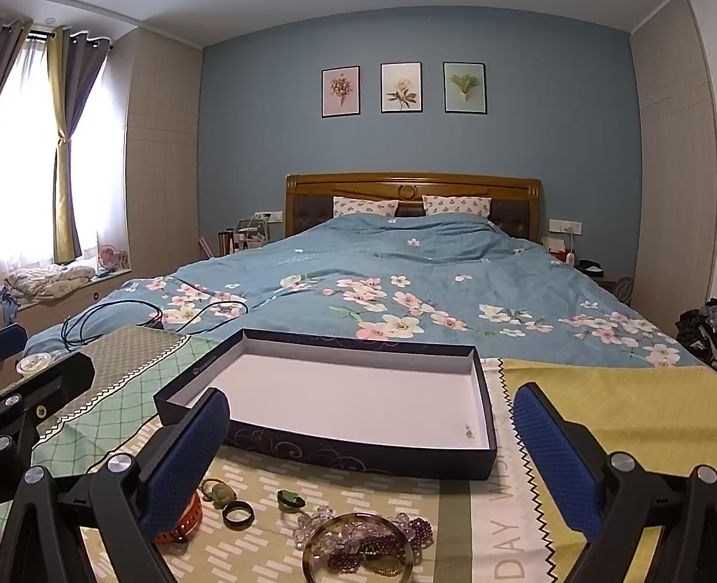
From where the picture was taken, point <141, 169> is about 217.2 centimetres away.
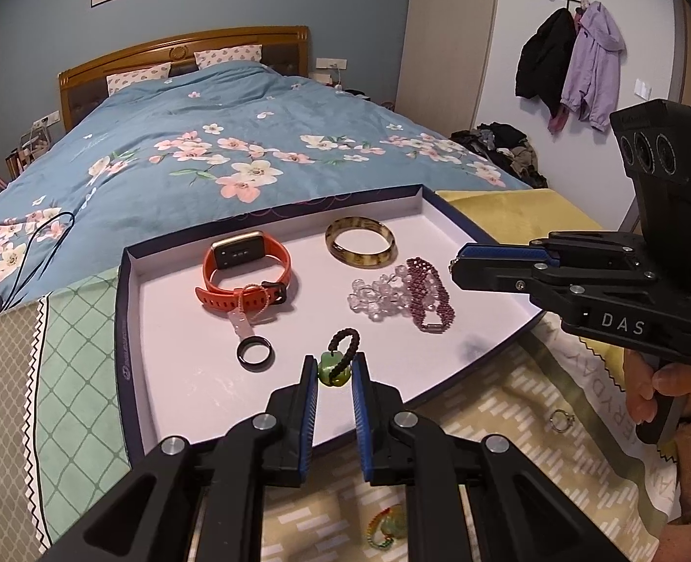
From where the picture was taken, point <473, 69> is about 152.7 centimetres away.
